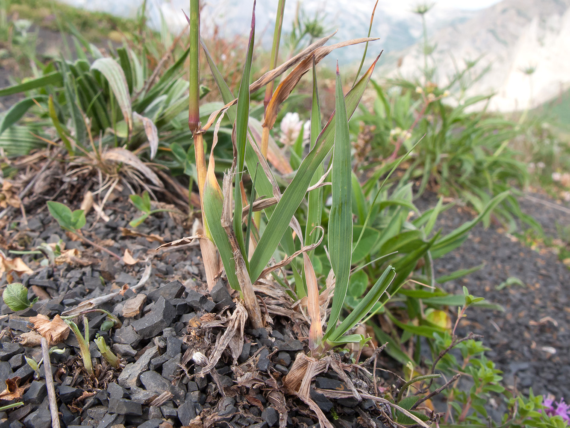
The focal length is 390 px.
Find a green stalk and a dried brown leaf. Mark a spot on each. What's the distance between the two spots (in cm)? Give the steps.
Green stalk: at (83, 343), depth ≈ 20.1 cm
Dried brown leaf: at (51, 328), depth ≈ 21.2 cm
Difference across the image ≈ 2.3 cm
Depth difference = 21.2 - 20.1 = 1.1 cm
Total distance = √(difference across the image² + depth difference²) = √(2.3² + 1.1²) = 2.5 cm
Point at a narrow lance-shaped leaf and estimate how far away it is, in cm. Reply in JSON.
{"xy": [340, 209], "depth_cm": 20.6}
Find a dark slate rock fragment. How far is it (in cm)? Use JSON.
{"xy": [155, 319], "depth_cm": 22.7}
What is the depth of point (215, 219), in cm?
21.5
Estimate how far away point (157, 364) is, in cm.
20.9
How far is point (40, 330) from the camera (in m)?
0.210
